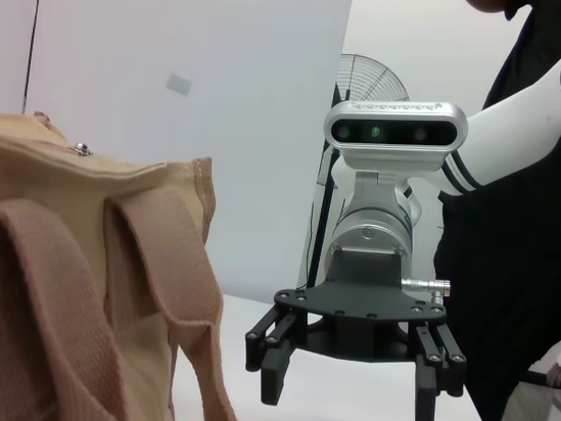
1. what depth is the point at [122, 63] at
Tell me briefly.
The point at [122, 63] sits 824 mm from the camera.
2. Distance of the point at [429, 92] from the lens? Answer in a sentence.
The image puts the point at [429, 92] at a depth of 2592 mm.
3. Depth ordering question: the point at [460, 85] in front of the point at [149, 52] relative to the camera?
no
4. How far is the point at [256, 101] from where the picture was taken? Answer in a sentence.
Seen from the camera, the point at [256, 101] lies at a depth of 820 mm.
5. Estimate the camera's range to the point at [301, 148]. Answer in a sentence.
The camera sees the point at [301, 148] at a depth of 826 mm.
6. depth from camera for the point at [415, 71]
Answer in a sentence.
Judging by eye, the point at [415, 71] is 2576 mm from the camera.
7. From the point at [256, 101], how far is the point at [429, 92]? Answer in a sentence.
In the real scene, the point at [256, 101] and the point at [429, 92] are separated by 1918 mm, point to point.
